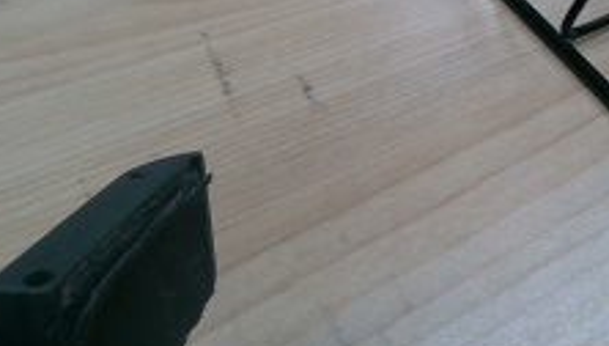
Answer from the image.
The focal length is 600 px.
(1) Estimate the distance that separates the surface at (530, 31) and the surface at (193, 20). (Unit: mm) A rough figure will do.
Solution: Approximately 108 millimeters
(2) How far is the surface at (506, 273) from where the picture was taken in mm? A rough figure will do.
Solution: Approximately 134 millimeters
(3) What's the camera depth reading for the surface at (336, 314) in mm? A rough figure will do.
Solution: Approximately 137 millimeters
(4) More than 82 millimeters between the camera and the surface at (322, 83)? (Y/N)
Solution: Y
(5) Roughly how far is the surface at (506, 273) from the surface at (322, 83) in the actual scene in mm? A rough figure will do.
Solution: Approximately 77 millimeters
(6) Is the separation between the surface at (215, 34) and the camera under 400 millimeters? (Y/N)
Solution: Y
(7) Which one is deeper in the image, the surface at (467, 171) or the surface at (530, 31)?
Solution: The surface at (530, 31)
